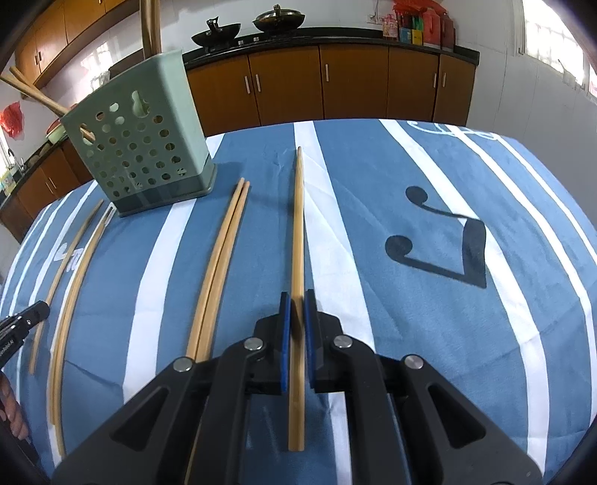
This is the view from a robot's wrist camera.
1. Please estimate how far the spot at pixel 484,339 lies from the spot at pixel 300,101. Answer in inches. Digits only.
53.8
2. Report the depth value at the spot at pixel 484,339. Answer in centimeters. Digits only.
9.9
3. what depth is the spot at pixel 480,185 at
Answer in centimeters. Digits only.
19.3
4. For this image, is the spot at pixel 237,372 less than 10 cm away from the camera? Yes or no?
yes
